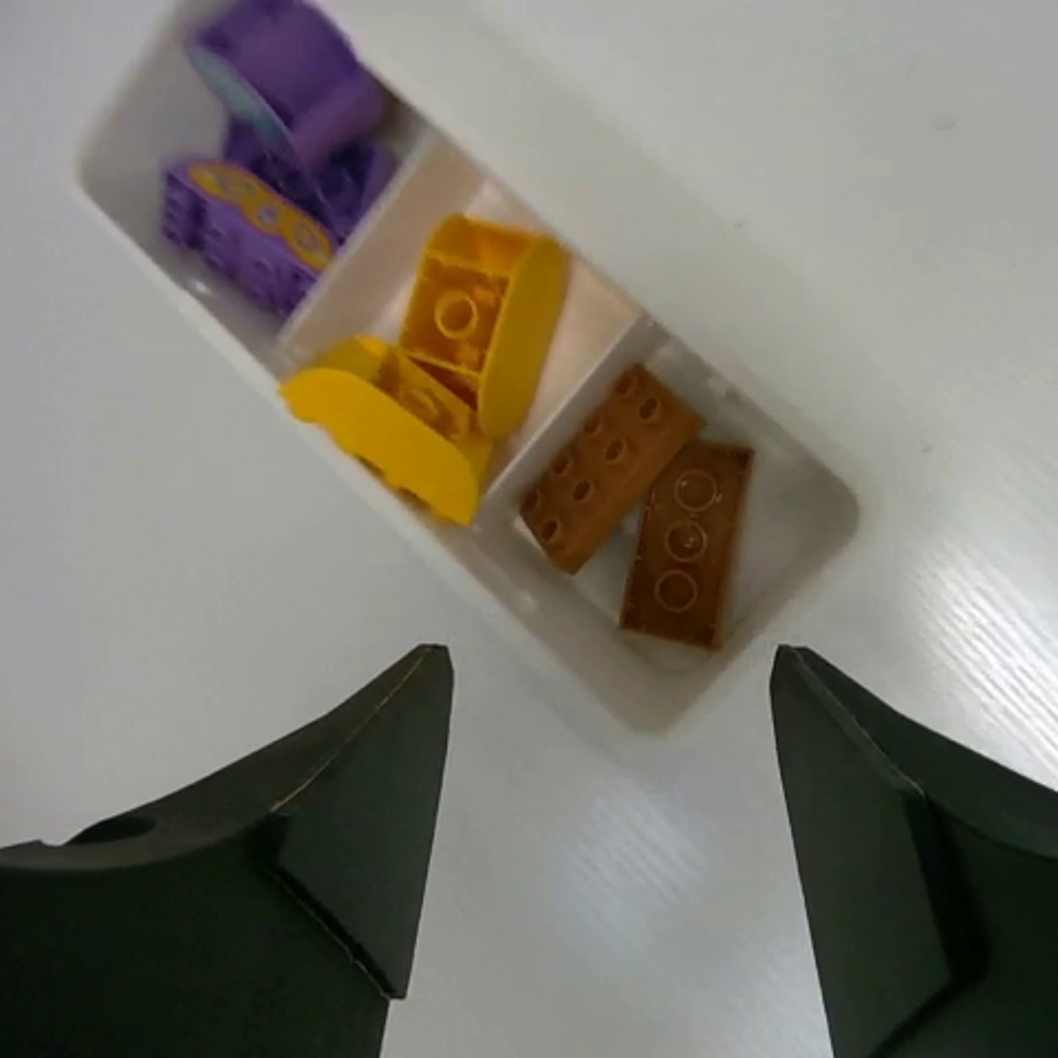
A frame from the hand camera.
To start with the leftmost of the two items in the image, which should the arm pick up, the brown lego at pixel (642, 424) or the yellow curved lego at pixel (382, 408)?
The yellow curved lego.

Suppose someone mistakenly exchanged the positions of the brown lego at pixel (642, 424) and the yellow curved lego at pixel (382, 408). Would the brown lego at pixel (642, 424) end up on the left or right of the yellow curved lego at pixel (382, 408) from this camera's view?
Left.

